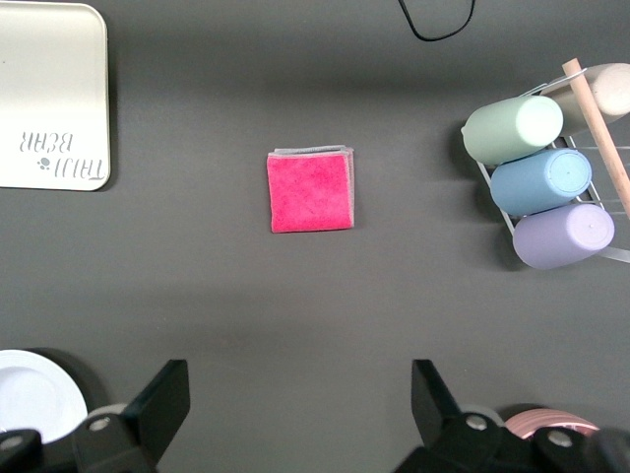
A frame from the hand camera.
From the viewpoint of this photo, the folded pink cloth located at (x=311, y=191) is 55.5 cm away.
Relative to the camera, pixel (x=250, y=418) sits at a depth of 61.9 cm.
The scene depth at pixel (x=544, y=207) is 44.4 cm.
The camera sees pixel (x=481, y=242) at a depth of 56.9 cm.
The z-distance from the camera to pixel (x=380, y=20) is 53.7 cm.
The z-distance from the camera to pixel (x=176, y=98) is 56.3 cm.
The distance between the lens and pixel (x=117, y=90) is 56.6 cm.
